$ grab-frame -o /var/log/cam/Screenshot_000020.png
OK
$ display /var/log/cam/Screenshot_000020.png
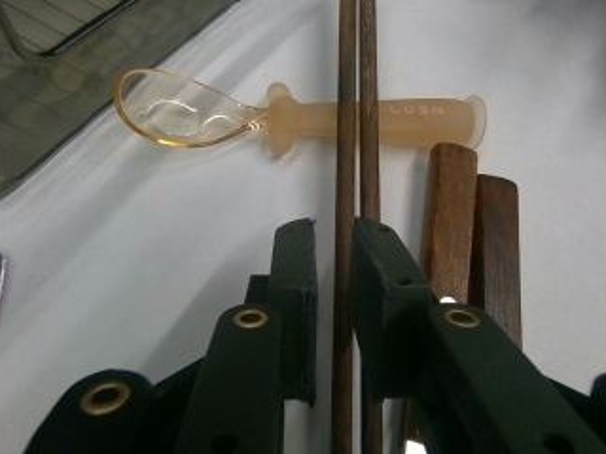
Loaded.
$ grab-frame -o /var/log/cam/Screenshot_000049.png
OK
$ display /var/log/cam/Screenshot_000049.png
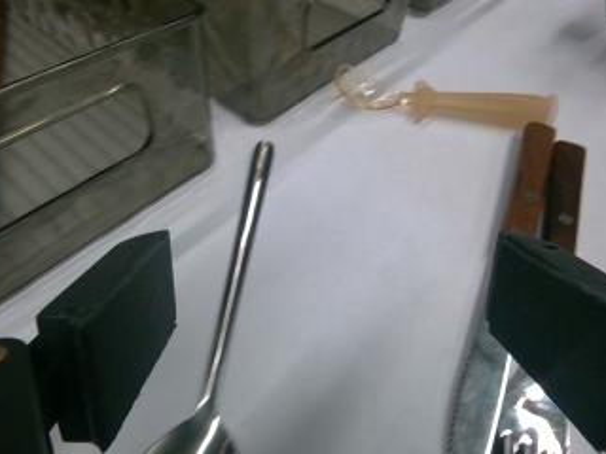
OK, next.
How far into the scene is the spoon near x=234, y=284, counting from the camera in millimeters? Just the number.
168
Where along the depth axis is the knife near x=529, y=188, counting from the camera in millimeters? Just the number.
200
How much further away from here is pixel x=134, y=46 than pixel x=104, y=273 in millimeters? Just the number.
60
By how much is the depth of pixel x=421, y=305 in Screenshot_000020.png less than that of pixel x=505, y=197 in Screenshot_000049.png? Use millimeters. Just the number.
138
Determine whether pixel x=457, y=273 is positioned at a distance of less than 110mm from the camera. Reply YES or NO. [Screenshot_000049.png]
NO
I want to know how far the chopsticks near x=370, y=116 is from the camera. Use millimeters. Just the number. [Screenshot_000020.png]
135
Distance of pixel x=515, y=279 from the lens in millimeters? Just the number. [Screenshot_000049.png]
88
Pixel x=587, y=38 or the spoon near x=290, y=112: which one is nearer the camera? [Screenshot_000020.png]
spoon near x=290, y=112
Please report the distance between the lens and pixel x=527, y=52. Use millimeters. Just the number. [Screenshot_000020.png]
204
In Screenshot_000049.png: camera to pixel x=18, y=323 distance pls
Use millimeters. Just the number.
151
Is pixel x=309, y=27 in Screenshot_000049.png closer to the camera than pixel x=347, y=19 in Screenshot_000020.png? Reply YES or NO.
NO
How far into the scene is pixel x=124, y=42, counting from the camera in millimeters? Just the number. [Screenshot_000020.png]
134
